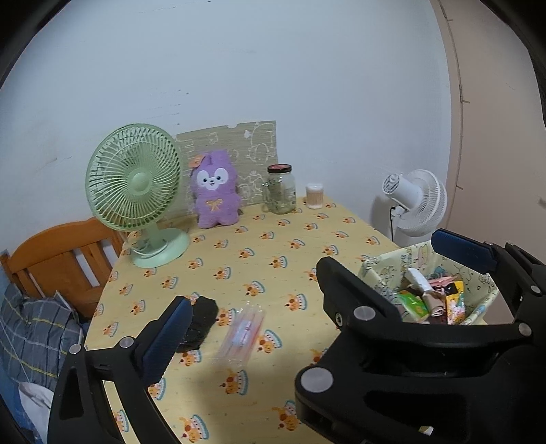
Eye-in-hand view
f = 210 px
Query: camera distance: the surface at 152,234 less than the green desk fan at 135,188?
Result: no
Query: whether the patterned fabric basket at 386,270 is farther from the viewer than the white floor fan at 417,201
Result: no
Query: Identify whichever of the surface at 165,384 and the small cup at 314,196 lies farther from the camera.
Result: the small cup at 314,196
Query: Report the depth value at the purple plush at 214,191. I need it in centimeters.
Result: 56.1 centimeters
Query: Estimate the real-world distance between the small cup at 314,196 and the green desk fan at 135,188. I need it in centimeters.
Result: 49.4 centimeters
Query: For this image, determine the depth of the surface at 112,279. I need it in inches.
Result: 15.5 inches
